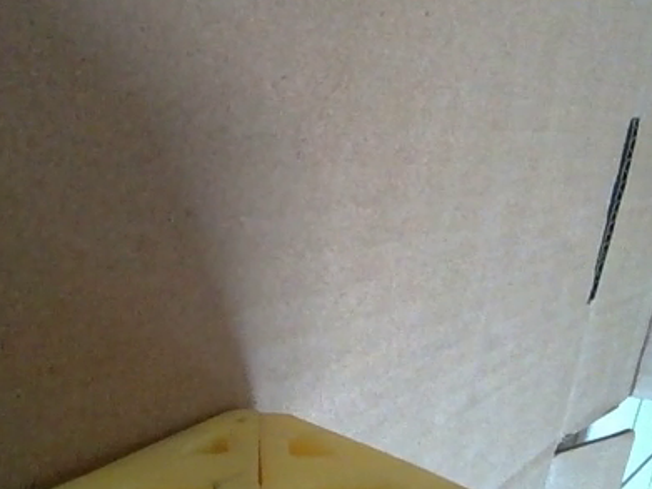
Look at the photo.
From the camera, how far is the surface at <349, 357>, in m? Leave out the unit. 0.116
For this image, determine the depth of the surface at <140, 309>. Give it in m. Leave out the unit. 0.077
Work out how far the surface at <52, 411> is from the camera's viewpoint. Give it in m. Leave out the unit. 0.071
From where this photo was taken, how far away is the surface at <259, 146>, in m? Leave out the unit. 0.085
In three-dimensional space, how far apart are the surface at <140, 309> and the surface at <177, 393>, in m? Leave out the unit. 0.015
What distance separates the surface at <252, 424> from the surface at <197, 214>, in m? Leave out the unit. 0.028
